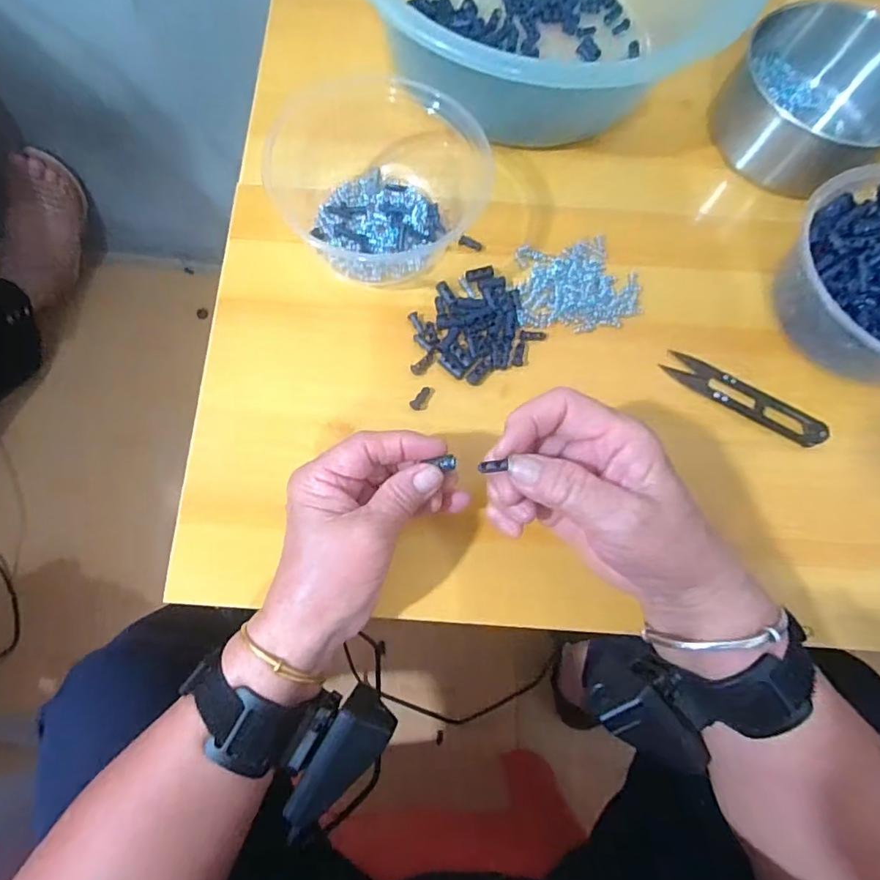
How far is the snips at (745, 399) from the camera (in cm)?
32.4
